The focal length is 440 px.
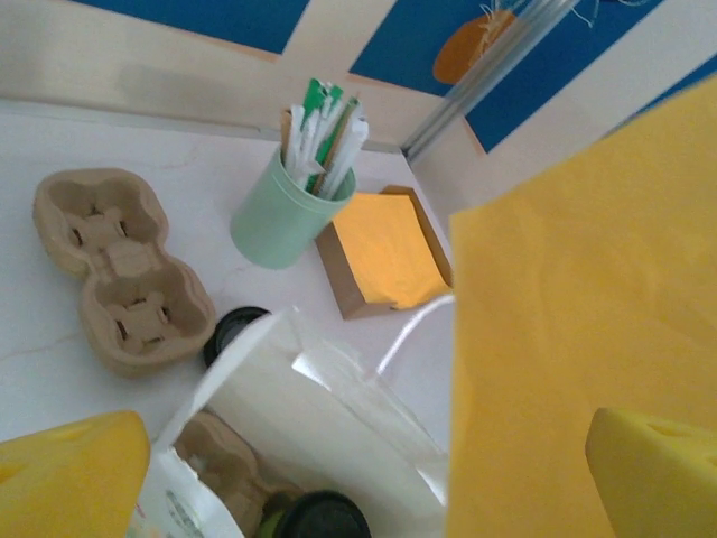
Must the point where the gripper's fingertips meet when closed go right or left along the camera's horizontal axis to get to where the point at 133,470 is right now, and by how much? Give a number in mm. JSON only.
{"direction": "left", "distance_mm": 48}

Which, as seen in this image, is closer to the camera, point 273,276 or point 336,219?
point 273,276

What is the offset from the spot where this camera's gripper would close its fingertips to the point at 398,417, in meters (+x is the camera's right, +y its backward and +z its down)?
(0.024, -0.195, 0.063)

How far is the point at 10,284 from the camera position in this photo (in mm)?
421

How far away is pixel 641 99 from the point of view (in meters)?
0.667

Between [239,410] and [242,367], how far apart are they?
0.241 feet

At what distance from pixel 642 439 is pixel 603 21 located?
822mm

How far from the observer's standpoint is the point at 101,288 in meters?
0.399

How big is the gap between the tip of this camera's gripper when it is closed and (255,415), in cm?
32.0

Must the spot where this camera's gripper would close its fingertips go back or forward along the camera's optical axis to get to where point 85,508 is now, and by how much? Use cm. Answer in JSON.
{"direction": "back", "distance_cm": 1.8}

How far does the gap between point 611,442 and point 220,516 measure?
0.179 metres

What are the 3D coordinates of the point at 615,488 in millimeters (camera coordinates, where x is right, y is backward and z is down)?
(50, -85, 43)

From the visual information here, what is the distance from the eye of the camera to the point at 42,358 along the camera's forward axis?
40.7 centimetres

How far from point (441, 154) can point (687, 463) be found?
0.934 m

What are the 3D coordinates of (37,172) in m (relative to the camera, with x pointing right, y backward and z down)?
(-0.361, -0.489, -0.108)

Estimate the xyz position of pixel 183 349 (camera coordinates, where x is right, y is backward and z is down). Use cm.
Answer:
(-16.2, -40.4, 7.4)

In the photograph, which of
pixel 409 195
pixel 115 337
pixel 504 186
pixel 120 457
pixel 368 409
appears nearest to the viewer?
pixel 120 457

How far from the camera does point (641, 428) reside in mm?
78

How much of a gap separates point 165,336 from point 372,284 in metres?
0.296

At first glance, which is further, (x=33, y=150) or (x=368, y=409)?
(x=33, y=150)

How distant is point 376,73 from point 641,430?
760mm

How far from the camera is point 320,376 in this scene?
305 millimetres

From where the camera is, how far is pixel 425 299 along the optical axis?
693mm

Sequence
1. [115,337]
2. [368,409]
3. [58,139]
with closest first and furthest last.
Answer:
[368,409], [115,337], [58,139]

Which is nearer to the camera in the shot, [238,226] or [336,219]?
[238,226]

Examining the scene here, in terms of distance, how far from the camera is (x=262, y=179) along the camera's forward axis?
20.46 inches

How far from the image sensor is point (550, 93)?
2.520 ft
